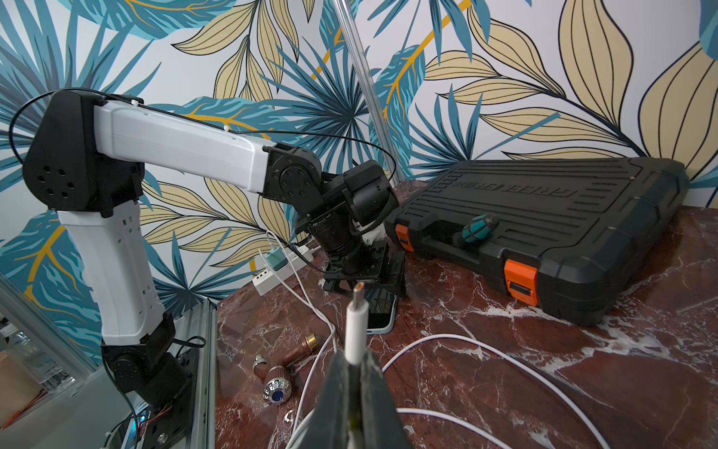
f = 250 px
For this image, determine the depth of the spot at pixel (594, 94).
[A] 16.0 in
[B] 22.6 in
A
For this image, determine the depth of the spot at pixel (411, 199).
[A] 13.5 in
[B] 8.2 in
[C] 22.0 in
[D] 36.0 in
C
For this image, determine the depth of the spot at pixel (63, 202).
[A] 7.0 in
[B] 10.9 in
B
For this image, determine the depth of the spot at pixel (293, 360).
[A] 7.5 in
[B] 1.7 in
[C] 3.5 in
[D] 15.9 in
D
For this image, determine the depth of the spot at pixel (289, 147).
[A] 19.3 in
[B] 12.8 in
B
For this image, determine the depth of the spot at pixel (470, 150).
[A] 12.6 in
[B] 25.5 in
B
Compute the depth of the spot at pixel (248, 369) in camera coordinates.
[A] 17.4 in
[B] 10.1 in
A
Find the real distance, not the image one, between the spot at pixel (293, 360) and the spot at pixel (594, 94).
[A] 35.8 in
[B] 17.1 in
[C] 11.9 in
[D] 24.8 in
D
